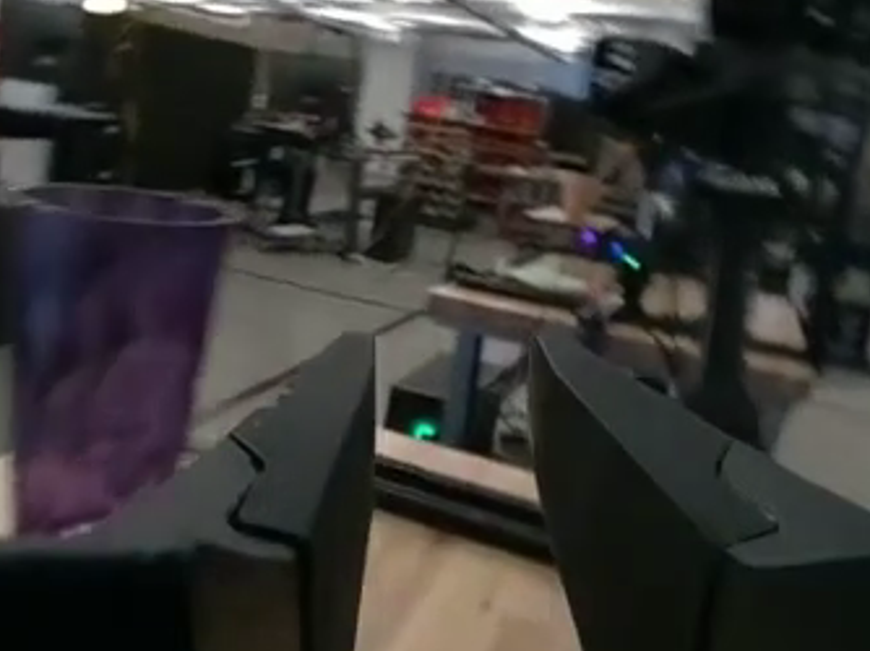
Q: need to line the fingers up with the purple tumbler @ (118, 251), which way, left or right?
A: My answer: left.
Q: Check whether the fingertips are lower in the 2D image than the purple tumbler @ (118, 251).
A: Yes.
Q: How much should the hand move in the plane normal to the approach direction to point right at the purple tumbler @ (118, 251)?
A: Move 113 mm left and 61 mm down.
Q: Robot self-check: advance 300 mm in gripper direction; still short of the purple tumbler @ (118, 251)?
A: No.
